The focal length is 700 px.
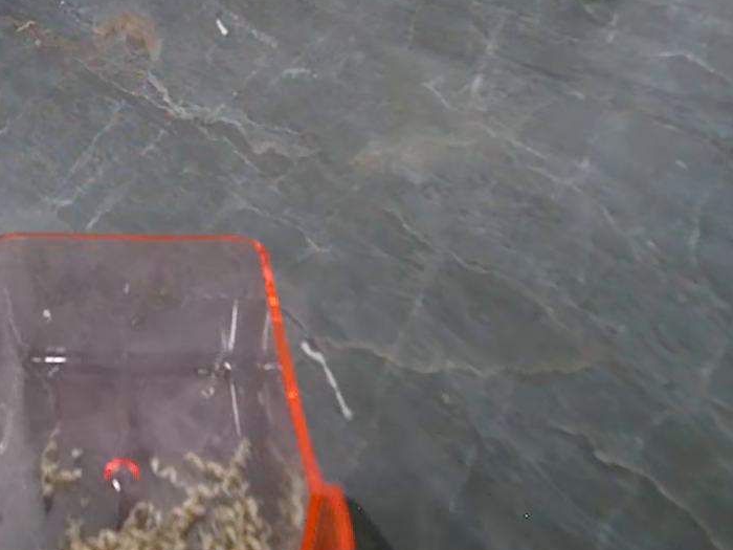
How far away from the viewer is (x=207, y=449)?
5.16 inches

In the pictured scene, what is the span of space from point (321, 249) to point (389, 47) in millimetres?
60

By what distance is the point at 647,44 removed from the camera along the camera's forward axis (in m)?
0.201

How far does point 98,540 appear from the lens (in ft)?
0.389

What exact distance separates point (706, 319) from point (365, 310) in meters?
0.062

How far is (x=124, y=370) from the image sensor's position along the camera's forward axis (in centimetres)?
13.3

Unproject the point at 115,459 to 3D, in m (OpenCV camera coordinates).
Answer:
(-0.044, 0.031, 0.126)

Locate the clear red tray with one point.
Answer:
(116, 465)

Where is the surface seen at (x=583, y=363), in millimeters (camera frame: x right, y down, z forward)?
(36, 13, 157)

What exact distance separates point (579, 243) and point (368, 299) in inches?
1.80

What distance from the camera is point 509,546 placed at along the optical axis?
139mm

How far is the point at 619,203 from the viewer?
0.176m

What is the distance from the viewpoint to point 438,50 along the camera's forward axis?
190 millimetres

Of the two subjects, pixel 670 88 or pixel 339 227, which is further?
pixel 670 88

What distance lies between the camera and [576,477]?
14.7 centimetres

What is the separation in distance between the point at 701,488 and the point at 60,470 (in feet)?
0.353

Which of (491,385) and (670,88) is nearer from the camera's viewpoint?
(491,385)

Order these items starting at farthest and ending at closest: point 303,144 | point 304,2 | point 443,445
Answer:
point 304,2, point 303,144, point 443,445
